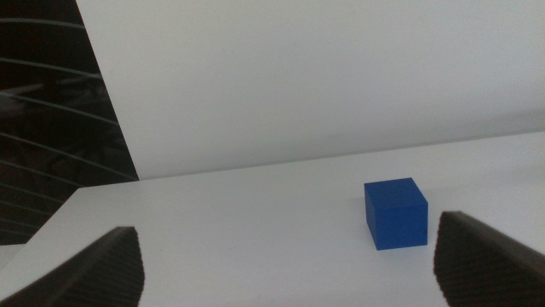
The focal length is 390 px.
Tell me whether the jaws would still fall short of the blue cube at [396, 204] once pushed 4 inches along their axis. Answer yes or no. Yes
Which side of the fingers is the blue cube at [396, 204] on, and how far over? It comes to 11.5 centimetres to the right.
